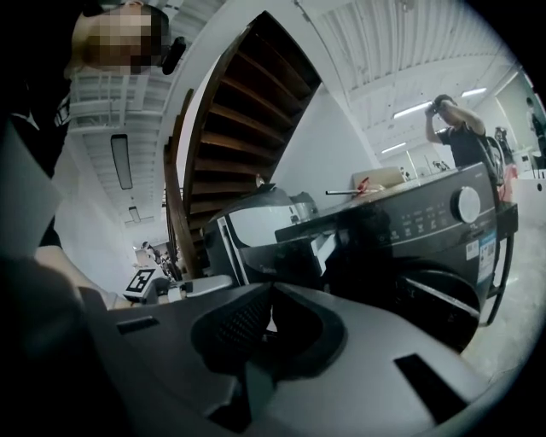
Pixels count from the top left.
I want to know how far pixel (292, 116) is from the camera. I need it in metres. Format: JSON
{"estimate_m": 1.59}
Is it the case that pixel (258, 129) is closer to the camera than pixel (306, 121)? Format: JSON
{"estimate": true}
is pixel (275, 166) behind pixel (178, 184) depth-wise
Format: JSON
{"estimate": true}
